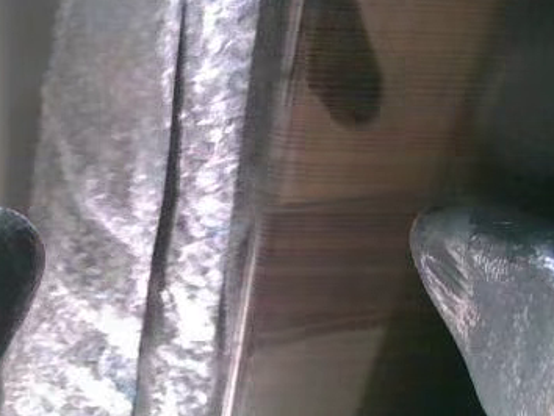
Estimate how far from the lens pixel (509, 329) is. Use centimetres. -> approx. 7.6 centimetres
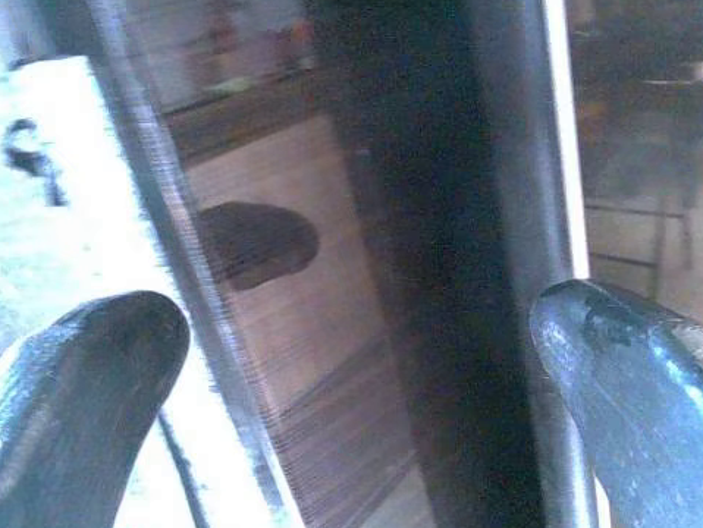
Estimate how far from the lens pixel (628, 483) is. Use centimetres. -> approx. 7.9 centimetres
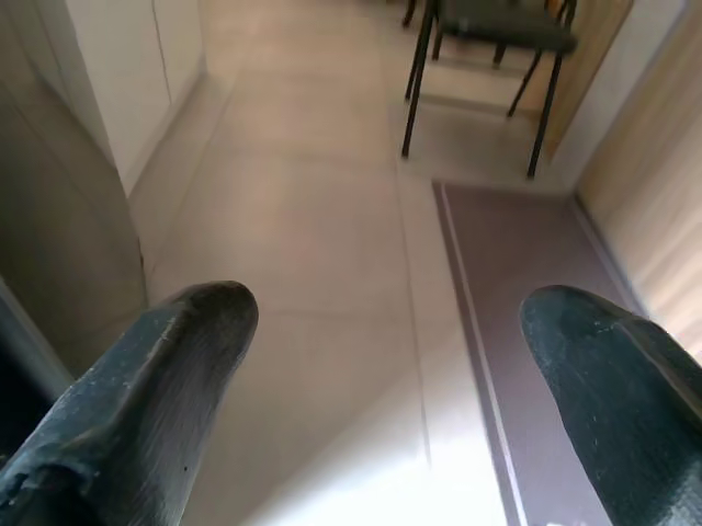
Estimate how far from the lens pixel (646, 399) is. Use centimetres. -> approx. 6.5 centimetres
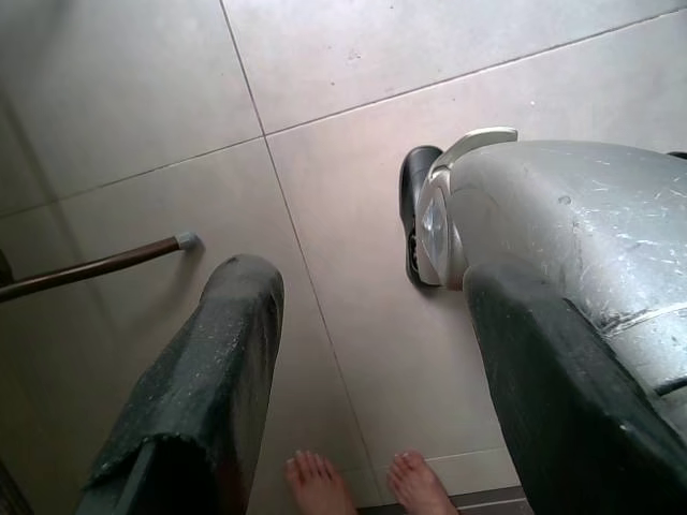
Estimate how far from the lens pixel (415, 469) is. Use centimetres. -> approx. 70.8 centimetres
